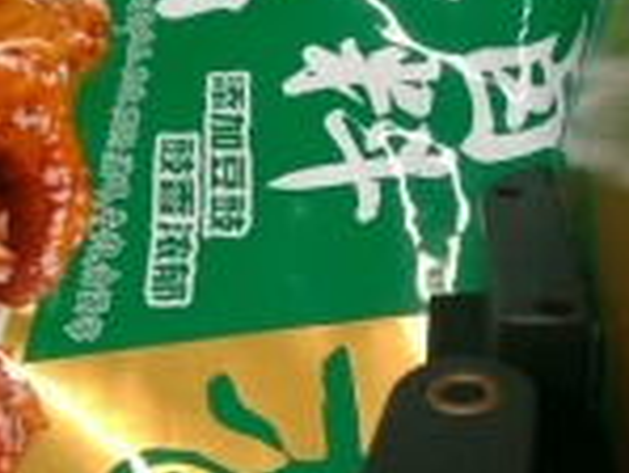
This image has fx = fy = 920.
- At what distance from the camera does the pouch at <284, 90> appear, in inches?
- The pouch at <284, 90> sits about 5.5 inches away.
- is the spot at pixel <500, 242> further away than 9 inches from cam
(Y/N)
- N.
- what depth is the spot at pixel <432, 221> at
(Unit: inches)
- About 4.3 inches from the camera.
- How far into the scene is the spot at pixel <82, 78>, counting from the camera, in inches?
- Roughly 6.1 inches from the viewpoint.
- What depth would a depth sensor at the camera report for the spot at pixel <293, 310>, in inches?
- Looks like 5.0 inches.
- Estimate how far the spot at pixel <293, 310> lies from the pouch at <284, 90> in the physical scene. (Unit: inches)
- approx 1.4 inches
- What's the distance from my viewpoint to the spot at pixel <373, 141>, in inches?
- 5.2 inches or so.
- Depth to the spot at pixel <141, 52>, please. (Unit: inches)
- I'd estimate 6.0 inches.
